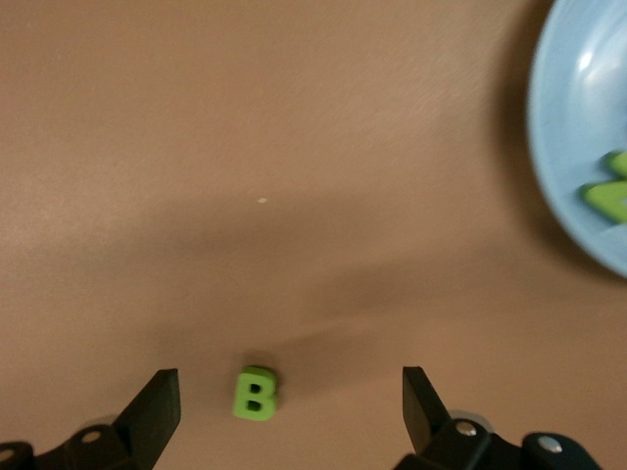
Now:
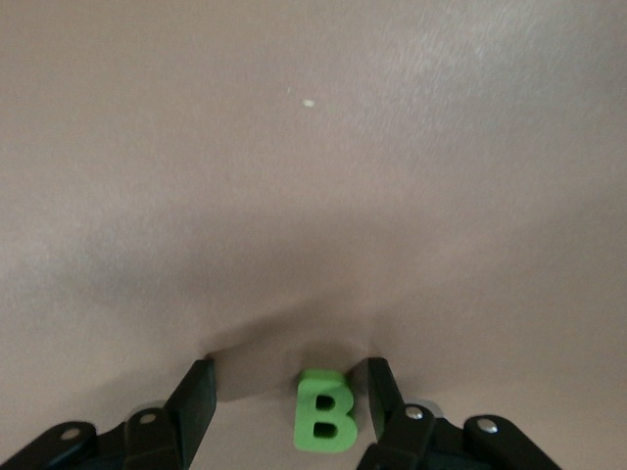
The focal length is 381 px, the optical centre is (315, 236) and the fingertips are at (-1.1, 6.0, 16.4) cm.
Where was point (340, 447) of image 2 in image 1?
[262, 418]
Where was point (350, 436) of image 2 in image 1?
[269, 411]
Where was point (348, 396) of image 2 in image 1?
[271, 385]
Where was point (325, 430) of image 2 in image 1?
[254, 406]
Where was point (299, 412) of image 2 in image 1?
[238, 393]
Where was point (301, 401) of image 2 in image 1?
[240, 387]
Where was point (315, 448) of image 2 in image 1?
[247, 417]
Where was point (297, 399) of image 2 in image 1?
[237, 384]
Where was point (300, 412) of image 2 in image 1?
[239, 393]
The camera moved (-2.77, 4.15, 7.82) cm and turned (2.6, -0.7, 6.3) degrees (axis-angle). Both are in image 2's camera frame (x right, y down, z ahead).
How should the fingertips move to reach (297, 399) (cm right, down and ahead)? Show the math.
Match in image 1: (237, 384)
Lens distortion: small
Without the rotation = (237, 384) rotated by (-2.6, 0.7, -6.3) degrees = (258, 412)
Parallax in x = 258 - 297 = -39 px
Pixels from centre = 258 - 315 = -57 px
Depth = (focal length × move right - pixels from centre × move ahead) / parallax = (381 × (-2.77) - (-57) × 7.82) / (-39) = (-1055.37 - (-445.74)) / (-39) = -609.63 / (-39) = 15.6 cm
Right of the camera = (x - centre x) × depth / focal length = (297 - 315) × 15.6 / 381 = -0.7 cm
Down from the camera = (y - centre y) × depth / focal length = (399 - 236) × 15.6 / 381 = 6.7 cm
From the fingertips = (right, down, depth) - fingertips = (-0.7, 6.7, 15.6) - (-1.1, 6.0, 16.4) = (0.4, 0.7, -0.8) cm
Would closing now pinch that exact spot? yes
